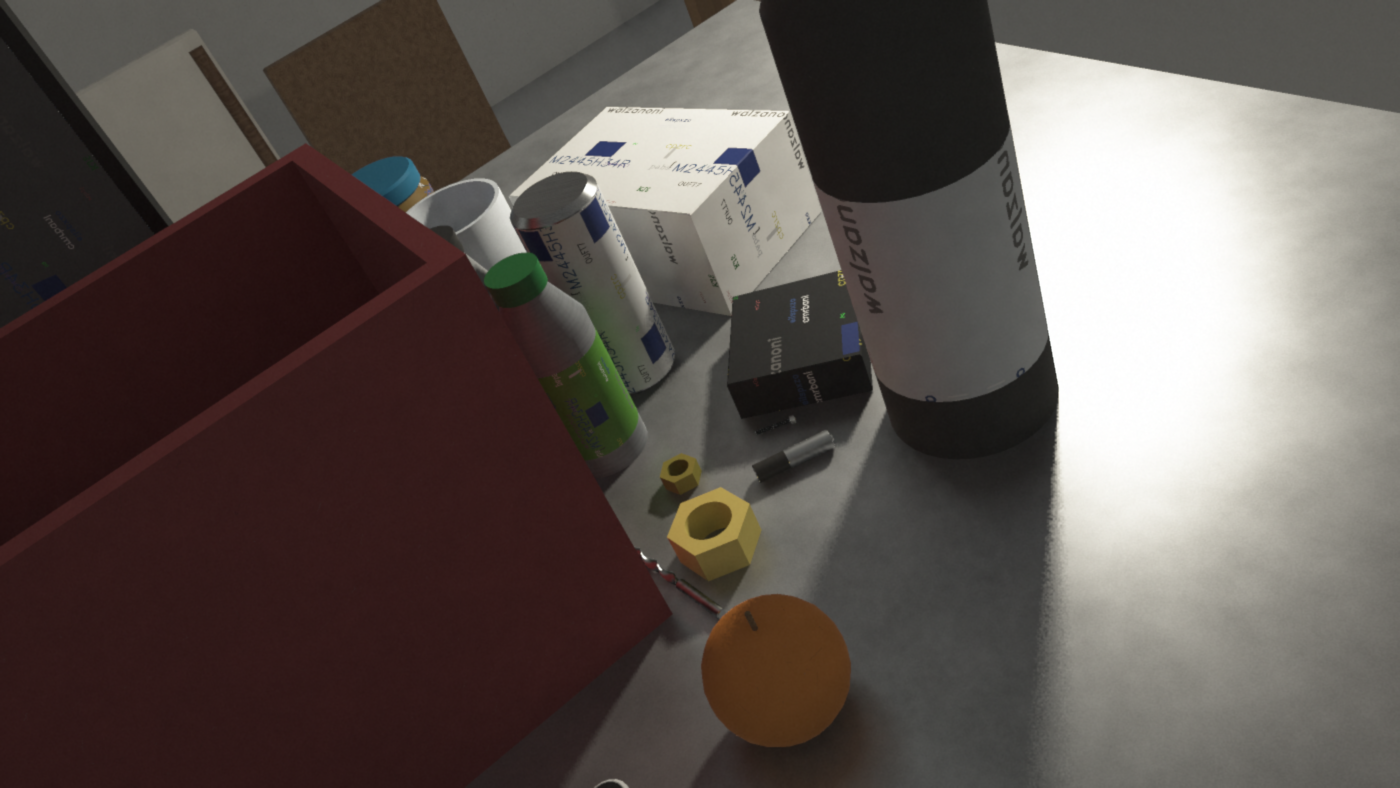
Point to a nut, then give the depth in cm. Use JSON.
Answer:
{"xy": [678, 468], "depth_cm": 61.4}

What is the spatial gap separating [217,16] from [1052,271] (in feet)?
9.974

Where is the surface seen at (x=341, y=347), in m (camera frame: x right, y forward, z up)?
(-0.127, 0.396, 0.017)

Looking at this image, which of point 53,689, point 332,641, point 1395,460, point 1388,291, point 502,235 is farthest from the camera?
point 502,235

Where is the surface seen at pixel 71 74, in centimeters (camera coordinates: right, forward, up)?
(-165.3, 293.2, 84.0)

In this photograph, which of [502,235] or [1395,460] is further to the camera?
[502,235]

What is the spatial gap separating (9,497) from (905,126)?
0.448 metres

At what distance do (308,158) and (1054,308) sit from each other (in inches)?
15.64

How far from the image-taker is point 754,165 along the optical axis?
27.57 inches

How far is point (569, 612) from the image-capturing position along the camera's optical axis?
505 mm

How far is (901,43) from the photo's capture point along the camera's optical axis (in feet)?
1.360

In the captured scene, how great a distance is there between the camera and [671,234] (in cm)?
68.6

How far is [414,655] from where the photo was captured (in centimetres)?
46.5

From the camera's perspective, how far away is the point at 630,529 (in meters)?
0.598

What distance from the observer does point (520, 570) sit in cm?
48.0

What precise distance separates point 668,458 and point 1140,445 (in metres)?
0.249

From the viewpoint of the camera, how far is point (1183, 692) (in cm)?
42.7
